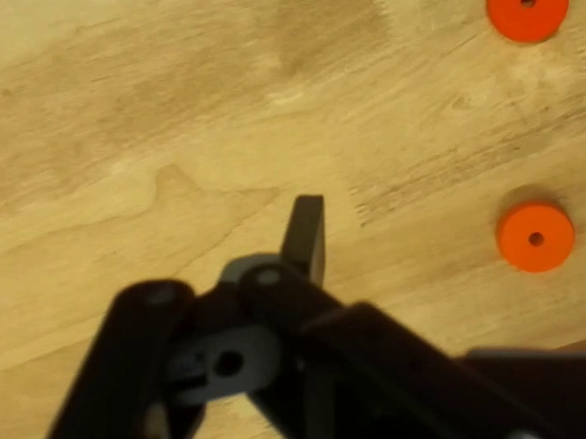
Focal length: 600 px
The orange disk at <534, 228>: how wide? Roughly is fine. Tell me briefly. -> The orange disk at <534, 228>: about 36mm.
